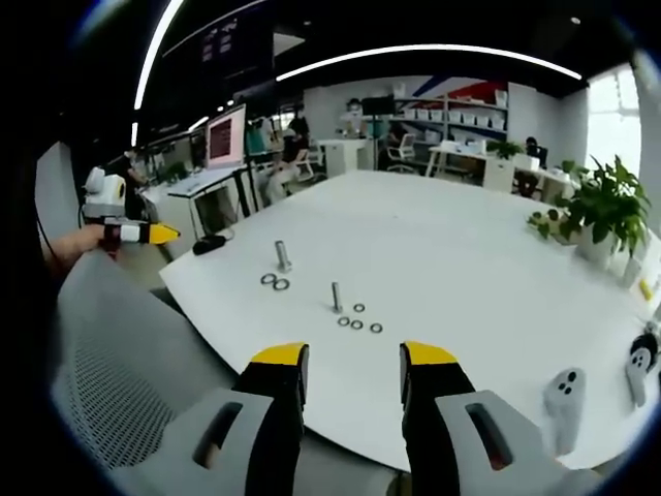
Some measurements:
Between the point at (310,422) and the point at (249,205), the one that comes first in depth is the point at (310,422).
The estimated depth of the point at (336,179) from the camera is 44.3 in.
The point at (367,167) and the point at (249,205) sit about 103.7 in from each other.
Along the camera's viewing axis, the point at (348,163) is 140.6 in out.
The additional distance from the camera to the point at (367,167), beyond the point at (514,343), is 152.1 in.
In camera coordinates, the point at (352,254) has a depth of 19.7 in.
